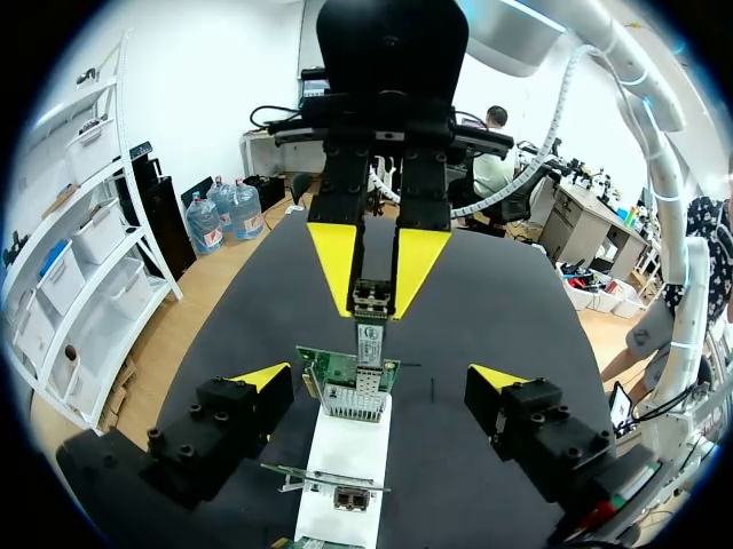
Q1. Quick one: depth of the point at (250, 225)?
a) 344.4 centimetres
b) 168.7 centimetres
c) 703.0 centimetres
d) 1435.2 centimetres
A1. b)

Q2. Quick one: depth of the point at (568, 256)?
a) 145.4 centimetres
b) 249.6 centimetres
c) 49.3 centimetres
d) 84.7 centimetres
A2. a)

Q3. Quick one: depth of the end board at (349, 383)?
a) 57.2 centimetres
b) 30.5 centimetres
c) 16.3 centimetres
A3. c)

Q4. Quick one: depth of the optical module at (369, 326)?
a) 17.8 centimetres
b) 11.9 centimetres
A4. b)

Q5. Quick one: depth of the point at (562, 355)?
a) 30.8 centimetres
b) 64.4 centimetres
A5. a)

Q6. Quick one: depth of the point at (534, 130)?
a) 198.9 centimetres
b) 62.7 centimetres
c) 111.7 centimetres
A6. a)

